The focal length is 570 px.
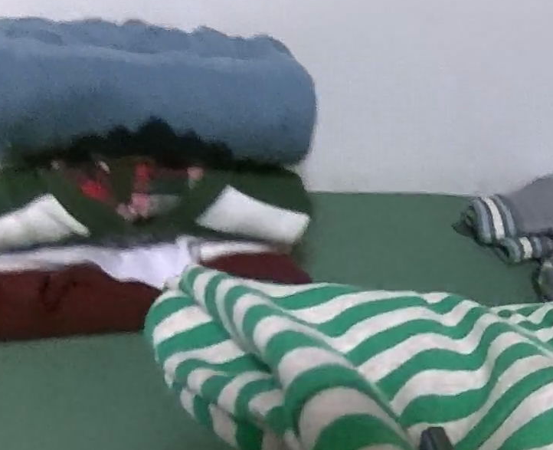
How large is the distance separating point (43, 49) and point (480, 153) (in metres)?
0.511

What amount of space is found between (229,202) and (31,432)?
0.196 metres

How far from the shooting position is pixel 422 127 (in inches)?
24.26

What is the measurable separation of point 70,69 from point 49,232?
10.4 centimetres

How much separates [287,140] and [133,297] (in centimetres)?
14.8

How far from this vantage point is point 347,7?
0.525 m

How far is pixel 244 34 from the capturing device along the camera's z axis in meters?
0.517

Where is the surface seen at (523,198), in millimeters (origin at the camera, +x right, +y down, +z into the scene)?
(278, -36, 603)

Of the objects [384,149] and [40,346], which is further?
[384,149]

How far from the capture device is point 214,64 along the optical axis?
35.6 centimetres

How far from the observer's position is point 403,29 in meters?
0.549

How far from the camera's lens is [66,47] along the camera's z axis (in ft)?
1.078

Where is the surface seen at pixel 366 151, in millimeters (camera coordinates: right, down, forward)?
(96, -81, 615)

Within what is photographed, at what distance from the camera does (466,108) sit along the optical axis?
614 millimetres

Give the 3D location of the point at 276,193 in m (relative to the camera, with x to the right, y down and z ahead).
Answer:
(0.000, -0.022, 0.392)

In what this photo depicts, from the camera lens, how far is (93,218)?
35.7 centimetres

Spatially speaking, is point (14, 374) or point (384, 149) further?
point (384, 149)

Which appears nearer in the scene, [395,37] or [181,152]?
[181,152]

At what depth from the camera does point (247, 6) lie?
503mm

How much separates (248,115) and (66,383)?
21.0 cm

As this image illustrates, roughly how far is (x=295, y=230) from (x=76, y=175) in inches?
6.13
